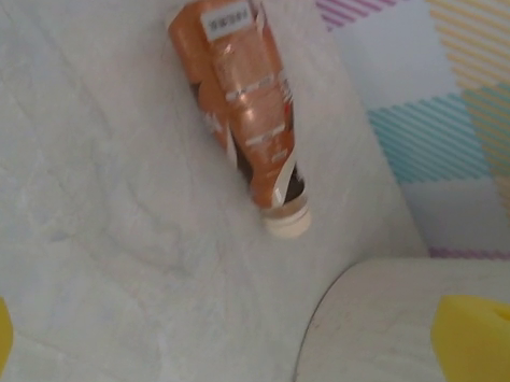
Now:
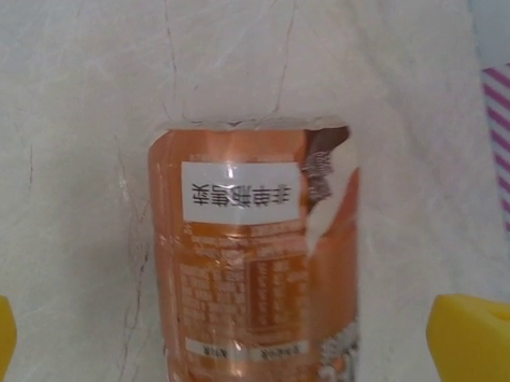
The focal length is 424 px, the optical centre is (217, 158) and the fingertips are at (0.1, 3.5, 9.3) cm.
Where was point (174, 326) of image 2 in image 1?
[217, 94]
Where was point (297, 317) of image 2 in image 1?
[266, 65]
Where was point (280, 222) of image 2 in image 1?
[247, 26]
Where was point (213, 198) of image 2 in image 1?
[220, 24]
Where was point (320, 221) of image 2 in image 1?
[260, 22]
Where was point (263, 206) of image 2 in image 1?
[239, 21]
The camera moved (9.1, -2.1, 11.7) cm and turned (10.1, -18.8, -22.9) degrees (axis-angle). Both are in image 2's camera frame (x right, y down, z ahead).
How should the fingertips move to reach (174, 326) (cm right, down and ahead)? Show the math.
Same point in image 1: (217, 94)
Lens distortion: small
With the camera's turn undone = (217, 94) rotated by (-10.1, 18.8, 22.9) degrees = (369, 200)
Parallax in x = 369 − 174 = 195 px
Pixels from centre = 369 − 217 = 152 px
Depth = (focal length × move right − pixels from centre × move ahead) / parallax = (424 × 9.1 − 152 × 11.7) / 195 = (3858.4 − 1778.4) / 195 = 2080 / 195 = 10.7 cm
Right of the camera = (x − centre x) × depth / focal length = (174 − 217) × 10.7 / 424 = -1.1 cm
Down from the camera = (y − centre y) × depth / focal length = (326 − 158) × 10.7 / 424 = 4.2 cm
Offset = (right, down, depth) − fingertips = (-1.1, 4.2, 10.7) − (0.1, 3.5, 9.3) = (-1.2, 0.7, 1.4) cm
Would the fingertips close on that exact spot? maybe
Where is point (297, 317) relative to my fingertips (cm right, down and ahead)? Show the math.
Same point in image 1: (266, 65)
Lens distortion: small
With the camera's turn undone = (266, 65) rotated by (-10.1, 18.8, 22.9) degrees = (434, 192)
Parallax in x = 434 − 297 = 137 px
Pixels from centre = 434 − 217 = 217 px
Depth = (focal length × move right − pixels from centre × move ahead) / parallax = (424 × 9.1 − 217 × 11.7) / 137 = (3858.4 − 2538.9) / 137 = 1319.5 / 137 = 9.6 cm
Right of the camera = (x − centre x) × depth / focal length = (297 − 217) × 9.6 / 424 = 1.8 cm
Down from the camera = (y − centre y) × depth / focal length = (317 − 158) × 9.6 / 424 = 3.6 cm
Offset = (right, down, depth) − fingertips = (1.8, 3.6, 9.6) − (0.1, 3.5, 9.3) = (1.7, 0.1, 0.3) cm
Would the fingertips close on that exact spot? yes
